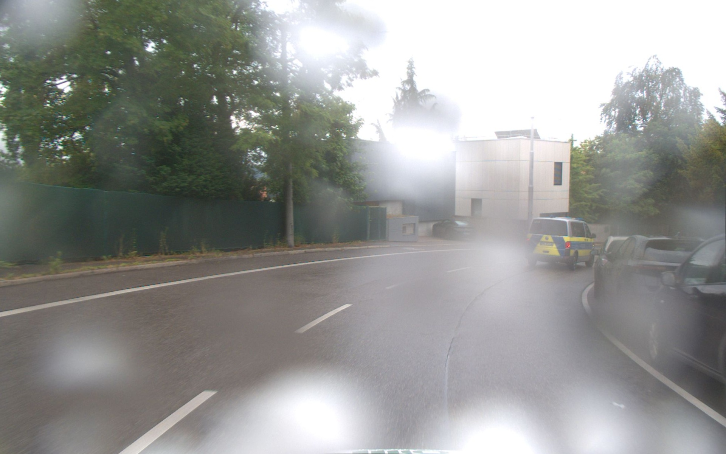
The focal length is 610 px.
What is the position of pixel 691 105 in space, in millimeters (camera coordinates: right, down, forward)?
(30709, -10674, 58162)

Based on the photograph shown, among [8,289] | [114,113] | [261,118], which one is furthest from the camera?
[261,118]

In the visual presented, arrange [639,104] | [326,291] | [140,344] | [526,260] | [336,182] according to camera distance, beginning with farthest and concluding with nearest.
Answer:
[639,104], [336,182], [526,260], [326,291], [140,344]

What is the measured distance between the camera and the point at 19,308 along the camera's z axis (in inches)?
360

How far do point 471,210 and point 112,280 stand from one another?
39606 mm

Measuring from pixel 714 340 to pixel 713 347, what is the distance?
0.34 feet

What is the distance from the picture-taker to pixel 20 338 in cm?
707

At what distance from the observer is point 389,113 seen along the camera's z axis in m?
65.1

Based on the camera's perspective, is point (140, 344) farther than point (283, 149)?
No

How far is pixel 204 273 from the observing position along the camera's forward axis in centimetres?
1531

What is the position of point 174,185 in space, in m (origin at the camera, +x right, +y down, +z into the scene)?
(-5.97, -1.09, 18.77)

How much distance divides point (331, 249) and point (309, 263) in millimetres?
5897

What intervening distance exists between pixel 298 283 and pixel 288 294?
2018 millimetres

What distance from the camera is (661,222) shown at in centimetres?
6238

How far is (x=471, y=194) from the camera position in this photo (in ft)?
164

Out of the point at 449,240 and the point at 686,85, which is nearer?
the point at 449,240

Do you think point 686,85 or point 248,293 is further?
point 686,85

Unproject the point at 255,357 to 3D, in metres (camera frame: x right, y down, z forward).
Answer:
(-1.25, 1.41, 6.72)

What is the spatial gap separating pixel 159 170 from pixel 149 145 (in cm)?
79

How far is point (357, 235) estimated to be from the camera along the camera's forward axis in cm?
3052

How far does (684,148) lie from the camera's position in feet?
85.4

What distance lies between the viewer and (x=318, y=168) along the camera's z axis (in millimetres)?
27668

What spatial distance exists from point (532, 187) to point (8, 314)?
129ft
